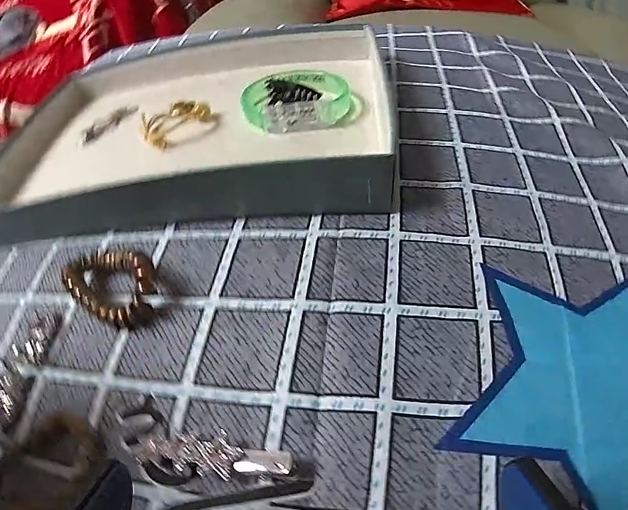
Work out how far the spot at (536, 353) is from the spot at (123, 136). In cm, please.

30.7cm

Which is closer to the camera if you compare the spot at (592, 51) and the spot at (123, 136)?

the spot at (123, 136)

Using depth, how far is the spot at (278, 139) from the spot at (598, 148)? In cm, please.

21.7cm

The spot at (414, 157) or the spot at (536, 353): which one is nearer the camera?

the spot at (536, 353)

Which is closer to where the photo was taken from, the spot at (235, 440) or the spot at (598, 148)?

the spot at (235, 440)

How far is it from the spot at (414, 157) over to the spot at (235, 440)? In cm, please.

18.5cm

